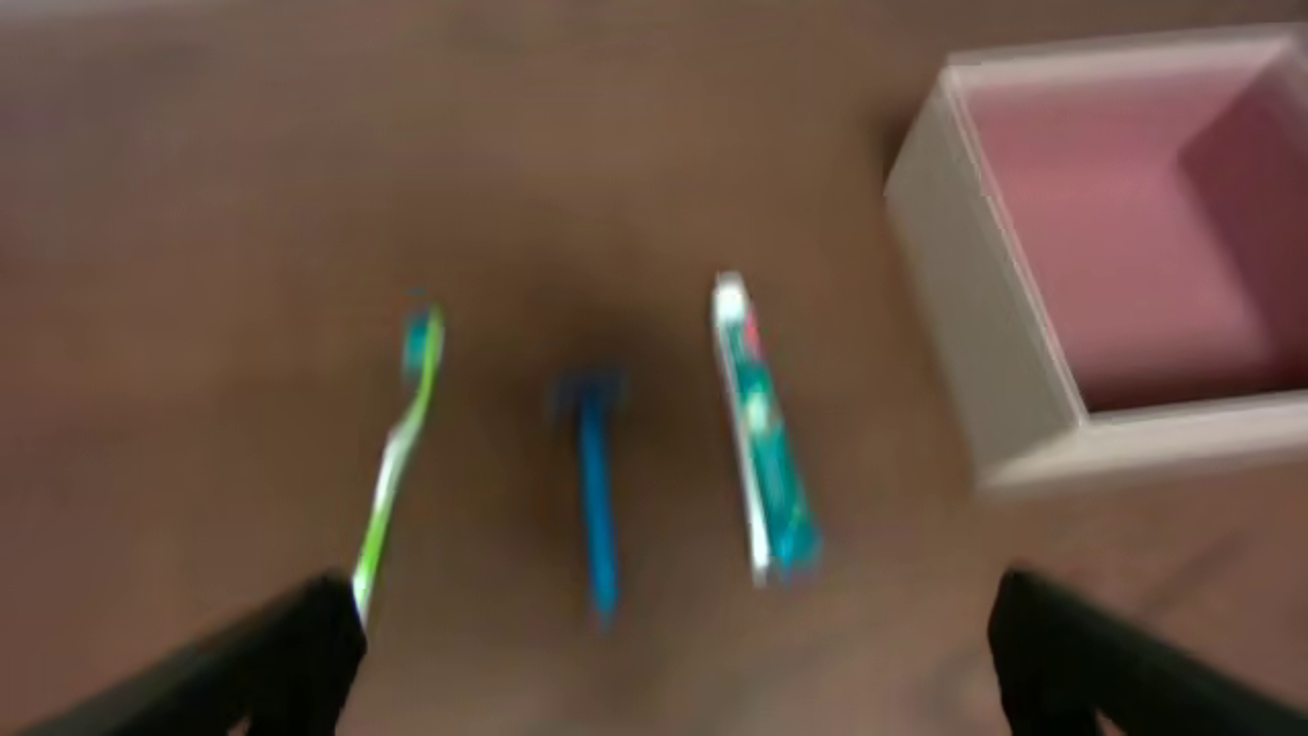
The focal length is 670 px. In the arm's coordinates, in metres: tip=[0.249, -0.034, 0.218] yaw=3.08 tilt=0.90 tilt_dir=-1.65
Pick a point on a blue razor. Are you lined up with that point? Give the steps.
Blue razor: at (595, 481)
Going straight down, the gripper lands at: (645, 658)
Error right in the picture: about -0.026 m
Error up in the picture: about 0.079 m
Picture right, in the arm's axes = (cos(yaw), sin(yaw)) = (cos(3.08), sin(3.08)) = (-0.998, 0.062)
Picture up, in the arm's axes = (-sin(yaw), cos(yaw)) = (-0.062, -0.998)
Move = error right * picture right + error up * picture up = -0.026 * (-0.998, 0.062) + 0.079 * (-0.062, -0.998) = (0.021, -0.080) m
Target = tip + move = (0.249, -0.034) + (0.021, -0.080) = (0.270, -0.114) m
Length of the move = sqrt(0.021^2 + (-0.080)^2) = 0.083 m
Lined up (within 0.02 m)? 0.083 >= 0.02, so no
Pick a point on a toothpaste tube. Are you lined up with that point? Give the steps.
Toothpaste tube: at (761, 434)
Going straight down, the gripper lands at: (645, 658)
Error right in the picture: about 0.055 m
Error up in the picture: about 0.102 m
Picture right, in the arm's axes = (cos(yaw), sin(yaw)) = (cos(3.08), sin(3.08)) = (-0.998, 0.062)
Picture up, in the arm's axes = (-sin(yaw), cos(yaw)) = (-0.062, -0.998)
Move = error right * picture right + error up * picture up = 0.055 * (-0.998, 0.062) + 0.102 * (-0.062, -0.998) = (-0.061, -0.098) m
Target = tip + move = (0.249, -0.034) + (-0.061, -0.098) = (0.188, -0.132) m
Length of the move = sqrt((-0.061)^2 + (-0.098)^2) = 0.115 m
Lined up (within 0.02 m)? 0.115 >= 0.02, so no
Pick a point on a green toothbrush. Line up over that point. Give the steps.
Green toothbrush: at (395, 469)
Going straight down, the gripper lands at: (645, 658)
Error right in the picture: about -0.128 m
Error up in the picture: about 0.086 m
Picture right, in the arm's axes = (cos(yaw), sin(yaw)) = (cos(3.08), sin(3.08)) = (-0.998, 0.062)
Picture up, in the arm's axes = (-sin(yaw), cos(yaw)) = (-0.062, -0.998)
Move = error right * picture right + error up * picture up = -0.128 * (-0.998, 0.062) + 0.086 * (-0.062, -0.998) = (0.122, -0.094) m
Target = tip + move = (0.249, -0.034) + (0.122, -0.094) = (0.371, -0.128) m
Length of the move = sqrt(0.122^2 + (-0.094)^2) = 0.154 m
Lined up already (within 0.02 m)? 0.154 >= 0.02, so no
